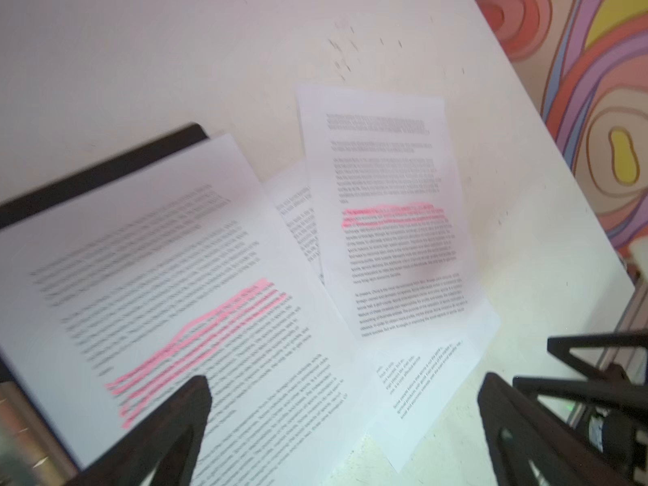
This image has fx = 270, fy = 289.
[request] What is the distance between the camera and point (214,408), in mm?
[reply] 230 millimeters
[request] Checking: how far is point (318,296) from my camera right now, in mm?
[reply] 272 millimeters
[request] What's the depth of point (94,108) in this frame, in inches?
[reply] 9.5 inches
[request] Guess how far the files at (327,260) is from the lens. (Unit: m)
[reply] 0.282 meters
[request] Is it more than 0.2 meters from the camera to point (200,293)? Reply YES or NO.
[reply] YES
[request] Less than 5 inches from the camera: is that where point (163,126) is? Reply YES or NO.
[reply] NO
